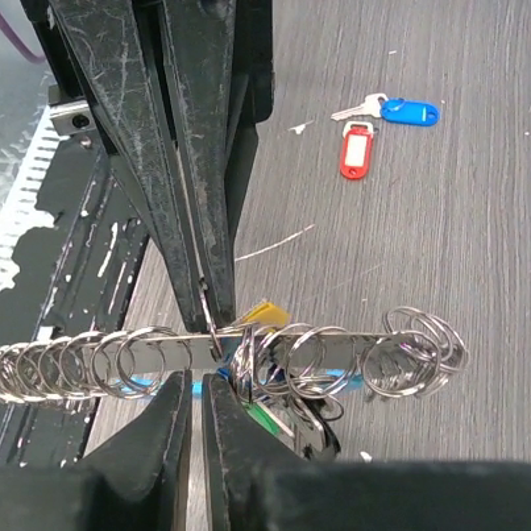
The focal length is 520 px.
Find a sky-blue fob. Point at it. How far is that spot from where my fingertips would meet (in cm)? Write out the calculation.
Where the fingertips would meet: pixel (196, 384), depth: about 14.9 cm
Sky-blue fob: pixel (397, 111), depth: about 44.2 cm
Forward = object depth - fingertip depth = 44.2 - 14.9 = 29.3 cm
Right of the fingertips: about 16.9 cm
Down from the fingertips: about -19.9 cm
Distance = sqrt(forward^2 + right^2 + down^2) = sqrt(29.3^2 + 16.9^2 + (-19.9)^2) = 39.2 cm
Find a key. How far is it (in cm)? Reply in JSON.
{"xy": [370, 108], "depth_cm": 44.8}
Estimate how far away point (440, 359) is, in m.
0.16
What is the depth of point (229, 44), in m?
0.13
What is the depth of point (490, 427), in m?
0.35
